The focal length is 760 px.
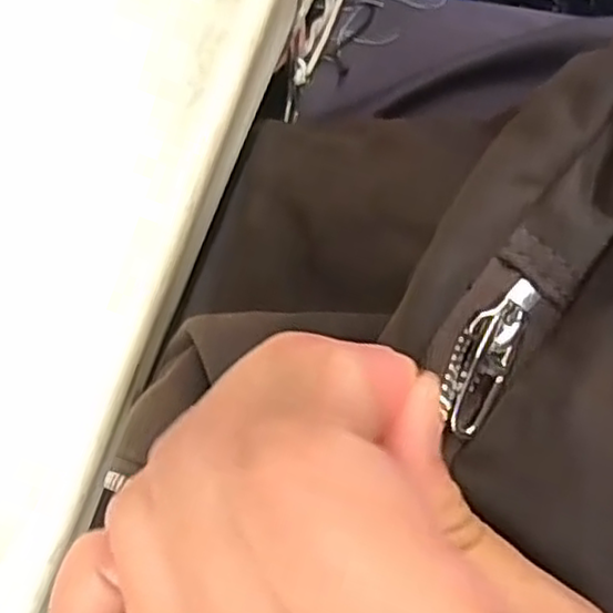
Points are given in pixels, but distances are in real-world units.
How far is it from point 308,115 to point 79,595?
10.74 inches

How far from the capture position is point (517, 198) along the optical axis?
0.16m

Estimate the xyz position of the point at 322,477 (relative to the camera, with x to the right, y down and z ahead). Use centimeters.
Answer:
(0.2, 2.2, 10.3)

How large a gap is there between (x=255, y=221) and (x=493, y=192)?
13.7 cm

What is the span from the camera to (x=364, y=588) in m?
0.10

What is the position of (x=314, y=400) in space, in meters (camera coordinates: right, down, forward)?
(0.001, 0.013, 0.109)

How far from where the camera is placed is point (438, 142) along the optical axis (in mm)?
259

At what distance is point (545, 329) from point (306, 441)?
0.08 m

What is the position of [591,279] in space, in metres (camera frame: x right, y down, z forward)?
(0.058, -0.006, 0.158)

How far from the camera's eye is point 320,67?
1.239 ft

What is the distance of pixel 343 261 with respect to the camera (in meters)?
0.24

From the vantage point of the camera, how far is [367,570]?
0.10 meters

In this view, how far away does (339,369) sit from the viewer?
11.7 cm

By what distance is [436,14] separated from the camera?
39.7cm

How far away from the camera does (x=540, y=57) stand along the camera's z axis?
0.36m

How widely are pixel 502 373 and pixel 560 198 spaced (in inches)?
1.55
